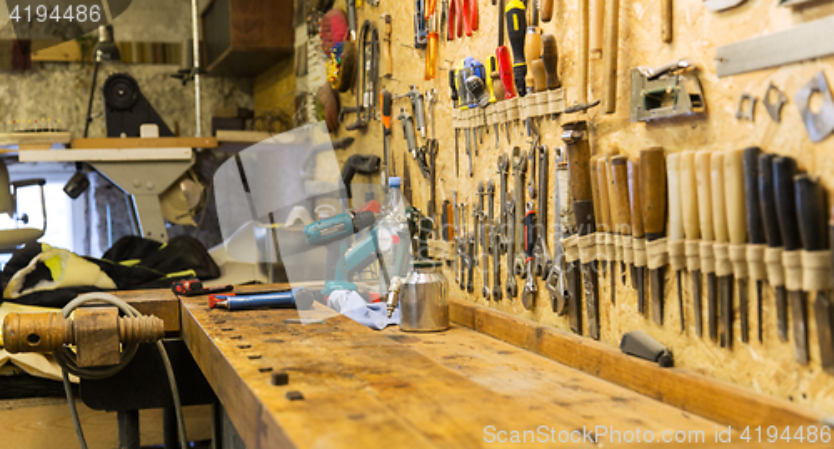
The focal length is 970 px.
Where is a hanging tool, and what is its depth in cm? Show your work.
Location: (582, 217)
Edge pixels: (576, 122), (592, 338)
Apparent size = √((592 - 576)² + (338 - 122)²) = 217 px
Real size ≈ 40.3 cm
Distance = focal length × real size / apparent size = 970 × 40.3 / 217 = 180.1 cm
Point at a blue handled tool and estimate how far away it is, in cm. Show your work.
Location: (266, 301)
Edge pixels: (209, 302), (314, 297)
Apparent size = √((314 - 209)² + (302 - 297)²) = 105 px
Real size ≈ 25.7 cm
Distance = focal length × real size / apparent size = 970 × 25.7 / 105 = 237.4 cm
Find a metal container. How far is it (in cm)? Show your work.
Location: (424, 299)
Edge pixels: (422, 331), (427, 261)
Apparent size = √((427 - 422)² + (331 - 261)²) = 70 px
Real size ≈ 15.2 cm
Distance = focal length × real size / apparent size = 970 × 15.2 / 70 = 210.6 cm
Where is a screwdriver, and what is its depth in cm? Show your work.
Location: (386, 136)
Edge pixels: (386, 90), (386, 186)
Apparent size = 186 - 90 = 96 px
Real size ≈ 28.3 cm
Distance = focal length × real size / apparent size = 970 × 28.3 / 96 = 285.9 cm
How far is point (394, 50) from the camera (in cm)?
287.4
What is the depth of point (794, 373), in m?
1.465
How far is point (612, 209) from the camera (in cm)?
174.9
